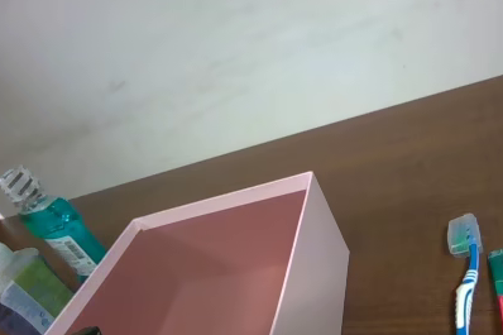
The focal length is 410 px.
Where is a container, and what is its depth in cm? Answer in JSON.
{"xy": [210, 296], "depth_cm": 41.1}
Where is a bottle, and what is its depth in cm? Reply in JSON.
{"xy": [49, 216], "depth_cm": 41.9}
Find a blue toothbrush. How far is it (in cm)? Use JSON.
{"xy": [463, 226], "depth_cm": 33.1}
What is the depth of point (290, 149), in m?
0.628
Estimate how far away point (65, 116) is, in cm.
74.9
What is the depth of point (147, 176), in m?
0.794
